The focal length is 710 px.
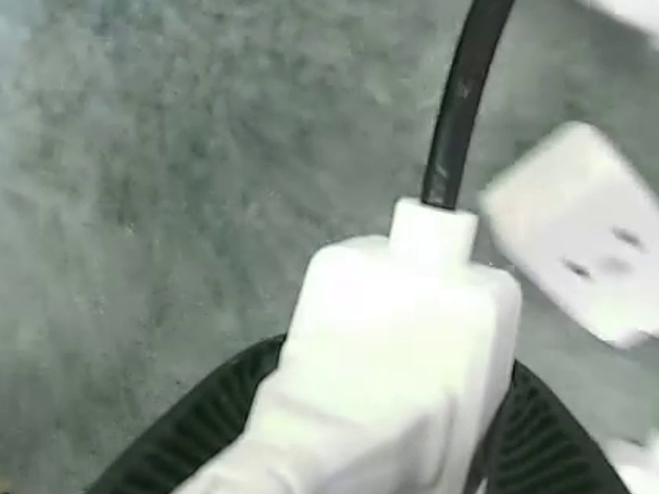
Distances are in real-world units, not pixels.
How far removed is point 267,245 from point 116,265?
1.63 inches

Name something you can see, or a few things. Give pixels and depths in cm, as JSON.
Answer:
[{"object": "white outlet socket", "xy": [397, 366], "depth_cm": 10.8}]

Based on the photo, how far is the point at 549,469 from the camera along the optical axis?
93mm

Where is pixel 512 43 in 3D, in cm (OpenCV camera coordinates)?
(4.3, -4.8, 16.3)

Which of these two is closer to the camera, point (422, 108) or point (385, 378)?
point (385, 378)

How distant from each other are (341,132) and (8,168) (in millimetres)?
85

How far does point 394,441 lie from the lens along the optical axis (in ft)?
0.319

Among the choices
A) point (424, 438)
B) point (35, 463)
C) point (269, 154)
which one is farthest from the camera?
point (35, 463)

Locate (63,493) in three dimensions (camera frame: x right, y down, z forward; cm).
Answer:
(-8.3, 7.7, 23.4)

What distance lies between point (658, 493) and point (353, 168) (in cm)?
12.0

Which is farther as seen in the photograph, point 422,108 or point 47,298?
point 47,298

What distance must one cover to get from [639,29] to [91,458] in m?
0.196

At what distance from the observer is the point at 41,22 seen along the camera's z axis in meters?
0.171

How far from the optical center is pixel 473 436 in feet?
0.342

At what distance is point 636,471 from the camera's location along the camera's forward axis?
0.191 m

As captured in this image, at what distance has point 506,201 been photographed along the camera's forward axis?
160 millimetres

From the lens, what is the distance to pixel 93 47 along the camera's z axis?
0.173 m

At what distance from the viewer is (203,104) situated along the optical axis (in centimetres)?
17.6
